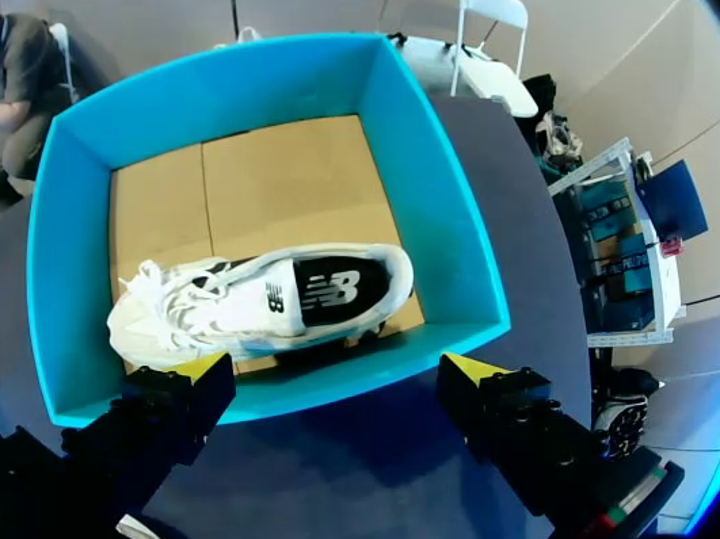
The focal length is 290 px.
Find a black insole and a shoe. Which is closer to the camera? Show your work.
Black insole: pixel (339, 286), depth ≈ 25.9 cm
Shoe: pixel (294, 298), depth ≈ 18.7 cm
Comparison: 18.7 < 25.9
Answer: shoe
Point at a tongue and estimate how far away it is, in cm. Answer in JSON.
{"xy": [261, 302], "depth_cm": 19.1}
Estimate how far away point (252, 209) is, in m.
0.31
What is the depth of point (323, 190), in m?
0.33
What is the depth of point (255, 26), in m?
1.06
